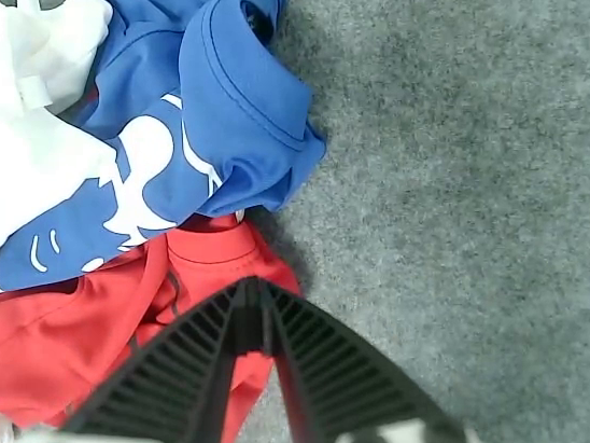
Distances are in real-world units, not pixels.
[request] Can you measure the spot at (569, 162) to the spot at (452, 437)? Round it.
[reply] Roughly 22cm.
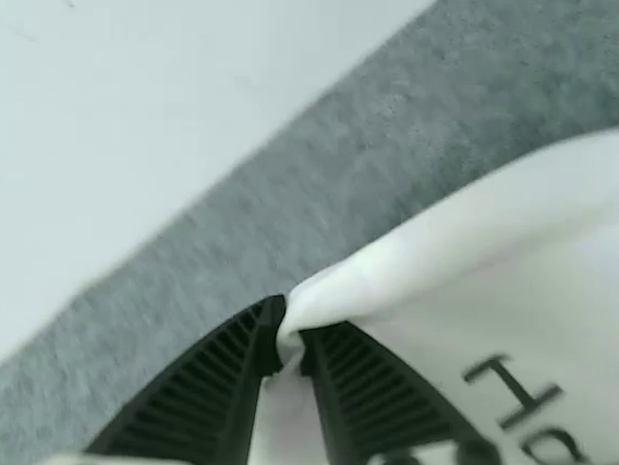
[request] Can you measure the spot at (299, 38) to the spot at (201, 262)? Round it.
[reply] Roughly 13cm.
